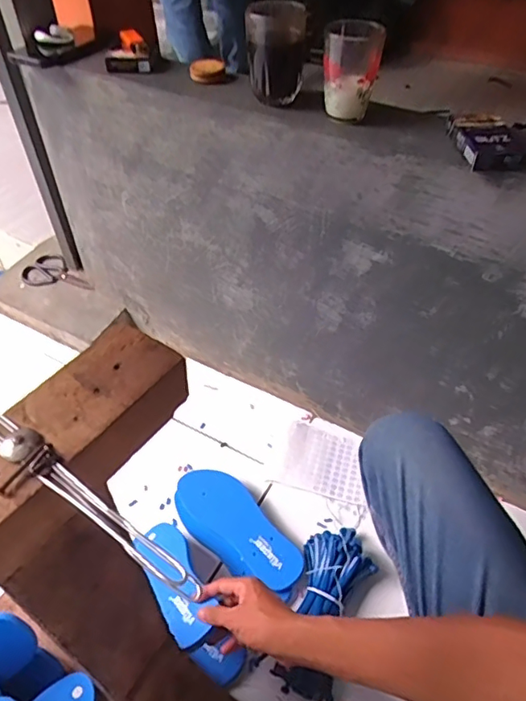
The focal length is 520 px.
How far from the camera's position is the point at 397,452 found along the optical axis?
0.555m

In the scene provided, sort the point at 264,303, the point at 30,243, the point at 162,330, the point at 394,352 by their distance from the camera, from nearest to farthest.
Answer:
the point at 394,352, the point at 264,303, the point at 162,330, the point at 30,243

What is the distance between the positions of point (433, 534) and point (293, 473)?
0.377 meters

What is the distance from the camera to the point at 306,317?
2.680 ft

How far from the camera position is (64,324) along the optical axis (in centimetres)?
107.9

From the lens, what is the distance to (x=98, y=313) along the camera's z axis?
42.38 inches

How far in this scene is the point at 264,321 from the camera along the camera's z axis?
874 millimetres

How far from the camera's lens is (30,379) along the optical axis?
40.33 inches

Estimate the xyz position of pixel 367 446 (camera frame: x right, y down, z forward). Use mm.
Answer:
(119, 109, 588)

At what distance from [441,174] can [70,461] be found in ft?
1.588

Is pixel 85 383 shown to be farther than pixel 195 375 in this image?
No

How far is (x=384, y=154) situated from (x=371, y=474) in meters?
0.359

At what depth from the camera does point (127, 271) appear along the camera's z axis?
3.260 feet

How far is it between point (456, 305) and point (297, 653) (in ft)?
1.436

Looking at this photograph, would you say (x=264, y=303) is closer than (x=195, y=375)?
Yes

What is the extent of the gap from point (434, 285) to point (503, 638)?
0.396m

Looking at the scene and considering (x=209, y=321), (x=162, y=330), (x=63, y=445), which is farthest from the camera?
(x=162, y=330)

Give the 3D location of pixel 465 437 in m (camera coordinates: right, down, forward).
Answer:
(0.307, 0.132, 0.788)

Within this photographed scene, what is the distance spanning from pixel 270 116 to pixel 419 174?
192 mm

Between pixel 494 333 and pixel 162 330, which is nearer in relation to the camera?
pixel 494 333

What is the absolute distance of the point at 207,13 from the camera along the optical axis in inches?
63.90

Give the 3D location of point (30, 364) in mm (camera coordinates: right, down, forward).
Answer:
(-476, 29, 1065)

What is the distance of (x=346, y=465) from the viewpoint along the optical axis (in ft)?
2.889
